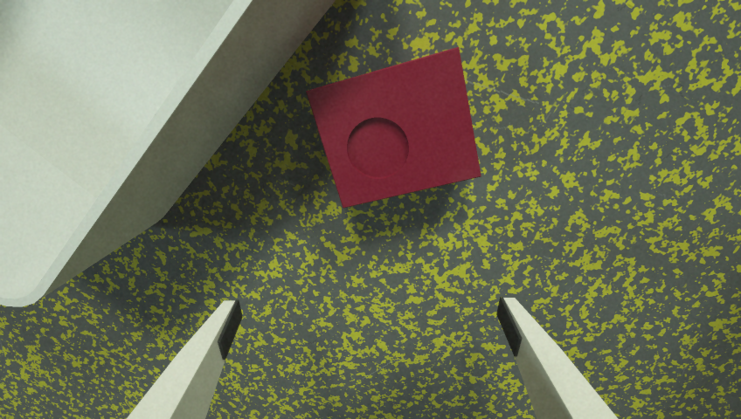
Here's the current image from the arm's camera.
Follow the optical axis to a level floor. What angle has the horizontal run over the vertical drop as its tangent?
22 degrees.

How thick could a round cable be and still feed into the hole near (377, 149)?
1 inch.

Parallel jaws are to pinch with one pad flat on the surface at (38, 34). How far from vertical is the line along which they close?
0 degrees.

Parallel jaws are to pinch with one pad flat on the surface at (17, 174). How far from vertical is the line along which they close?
90 degrees.

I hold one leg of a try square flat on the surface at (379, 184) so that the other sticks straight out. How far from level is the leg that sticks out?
90 degrees.

